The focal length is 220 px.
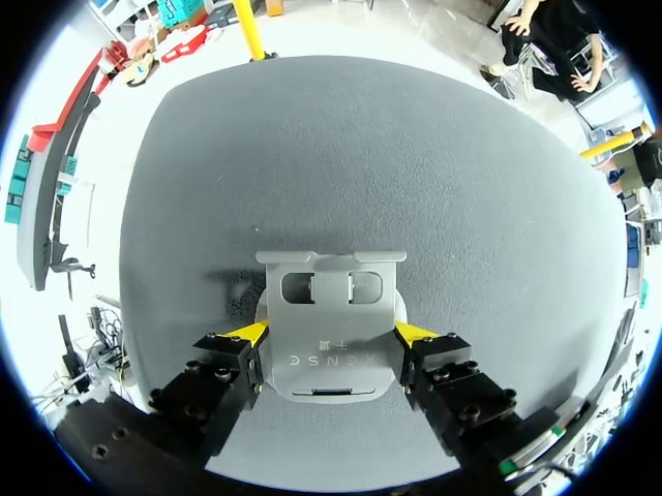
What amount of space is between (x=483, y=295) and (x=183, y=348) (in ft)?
0.757

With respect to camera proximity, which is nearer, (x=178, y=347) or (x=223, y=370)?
(x=223, y=370)

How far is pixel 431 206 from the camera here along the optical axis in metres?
0.135

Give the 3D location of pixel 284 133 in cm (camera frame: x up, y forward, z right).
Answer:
(7.4, 13.3, -3.3)

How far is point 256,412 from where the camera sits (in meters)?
0.122

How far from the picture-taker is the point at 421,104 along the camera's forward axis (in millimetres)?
139

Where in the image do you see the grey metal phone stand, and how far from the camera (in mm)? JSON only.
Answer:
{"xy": [329, 364], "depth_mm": 94}

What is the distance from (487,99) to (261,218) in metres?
0.242

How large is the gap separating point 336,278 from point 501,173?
167 millimetres

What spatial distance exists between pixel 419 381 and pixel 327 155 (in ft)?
0.438

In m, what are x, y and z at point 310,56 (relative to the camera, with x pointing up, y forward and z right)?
(0.163, 0.138, -0.019)

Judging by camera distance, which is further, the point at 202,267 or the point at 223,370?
the point at 202,267

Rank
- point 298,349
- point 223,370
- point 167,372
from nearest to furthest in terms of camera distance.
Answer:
point 223,370 → point 298,349 → point 167,372

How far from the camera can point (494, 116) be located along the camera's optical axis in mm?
143

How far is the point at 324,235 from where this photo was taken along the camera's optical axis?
131 mm

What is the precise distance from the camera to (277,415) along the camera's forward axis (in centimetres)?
12.3

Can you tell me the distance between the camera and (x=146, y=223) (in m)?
0.126

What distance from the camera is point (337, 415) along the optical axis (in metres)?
0.125
